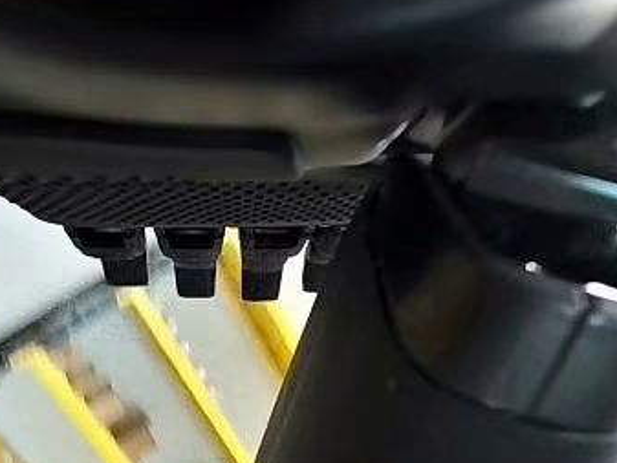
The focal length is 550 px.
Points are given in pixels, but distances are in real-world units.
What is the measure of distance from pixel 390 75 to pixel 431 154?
0.013 meters

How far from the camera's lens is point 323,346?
0.071 metres

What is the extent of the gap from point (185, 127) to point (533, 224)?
0.038 metres

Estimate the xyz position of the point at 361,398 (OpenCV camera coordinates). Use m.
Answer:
(0.006, 0.020, 0.065)

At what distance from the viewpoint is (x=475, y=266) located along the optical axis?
0.189ft

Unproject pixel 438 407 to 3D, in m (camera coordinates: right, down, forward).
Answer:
(0.014, 0.019, 0.060)

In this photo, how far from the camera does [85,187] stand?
94 mm

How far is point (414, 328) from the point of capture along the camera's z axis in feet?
0.203

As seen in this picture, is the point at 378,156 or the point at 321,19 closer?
the point at 321,19

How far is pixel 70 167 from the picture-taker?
6.9 cm

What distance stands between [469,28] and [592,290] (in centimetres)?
2.8

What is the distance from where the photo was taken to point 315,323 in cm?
7.5

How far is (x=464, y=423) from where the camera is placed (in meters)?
0.060

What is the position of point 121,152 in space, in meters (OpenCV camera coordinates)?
(-0.022, -0.009, 0.065)

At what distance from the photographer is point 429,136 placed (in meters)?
0.063

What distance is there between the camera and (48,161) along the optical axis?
66 mm
